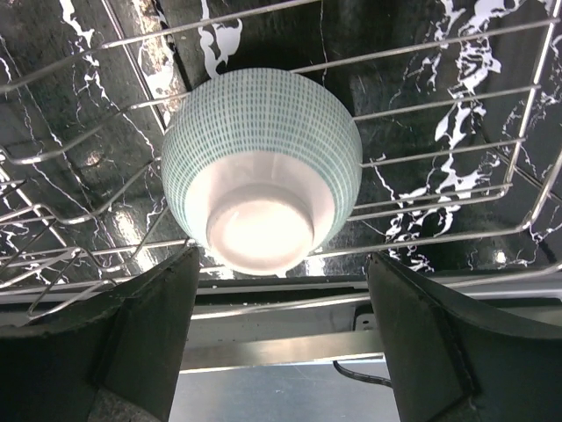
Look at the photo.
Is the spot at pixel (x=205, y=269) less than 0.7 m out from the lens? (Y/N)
Y
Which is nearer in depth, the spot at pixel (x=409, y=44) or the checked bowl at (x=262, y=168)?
The checked bowl at (x=262, y=168)
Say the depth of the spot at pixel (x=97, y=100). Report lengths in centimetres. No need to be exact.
20 cm
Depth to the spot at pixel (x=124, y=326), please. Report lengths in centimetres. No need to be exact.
8 cm
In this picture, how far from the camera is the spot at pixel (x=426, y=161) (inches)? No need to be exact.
9 in
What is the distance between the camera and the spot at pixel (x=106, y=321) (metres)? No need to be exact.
0.08 m
